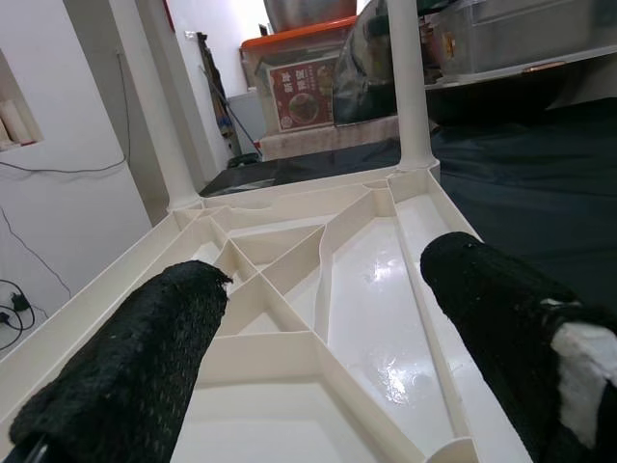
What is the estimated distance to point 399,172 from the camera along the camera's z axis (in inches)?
19.73

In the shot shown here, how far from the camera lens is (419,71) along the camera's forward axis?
46.4 cm

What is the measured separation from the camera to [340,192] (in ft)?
1.591

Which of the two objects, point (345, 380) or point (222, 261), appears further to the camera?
point (222, 261)

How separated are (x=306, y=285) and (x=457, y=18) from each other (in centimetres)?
67.0

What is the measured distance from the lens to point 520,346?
70 mm

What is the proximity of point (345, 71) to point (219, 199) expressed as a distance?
2.365ft

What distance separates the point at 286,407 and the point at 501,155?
514 millimetres

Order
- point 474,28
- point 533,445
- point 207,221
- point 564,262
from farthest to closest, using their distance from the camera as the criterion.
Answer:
point 474,28
point 207,221
point 564,262
point 533,445

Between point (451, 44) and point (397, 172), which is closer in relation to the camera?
point (397, 172)

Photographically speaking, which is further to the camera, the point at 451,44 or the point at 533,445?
the point at 451,44

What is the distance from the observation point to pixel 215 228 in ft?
1.495

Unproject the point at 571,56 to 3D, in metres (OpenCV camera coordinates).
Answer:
(0.467, -0.312, 0.701)

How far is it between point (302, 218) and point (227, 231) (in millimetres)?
94

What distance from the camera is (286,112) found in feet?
3.792

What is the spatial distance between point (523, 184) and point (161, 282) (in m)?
0.477

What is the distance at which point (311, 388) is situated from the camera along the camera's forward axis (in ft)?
0.721

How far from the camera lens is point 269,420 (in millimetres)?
205

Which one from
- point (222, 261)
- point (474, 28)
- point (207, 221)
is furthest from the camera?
point (474, 28)

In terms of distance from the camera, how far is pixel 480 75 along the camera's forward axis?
2.414 ft

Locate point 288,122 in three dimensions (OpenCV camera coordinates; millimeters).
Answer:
(-68, -321, 1168)

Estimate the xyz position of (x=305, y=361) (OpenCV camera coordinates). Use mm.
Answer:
(-4, 77, 229)

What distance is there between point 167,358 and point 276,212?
42.4 cm
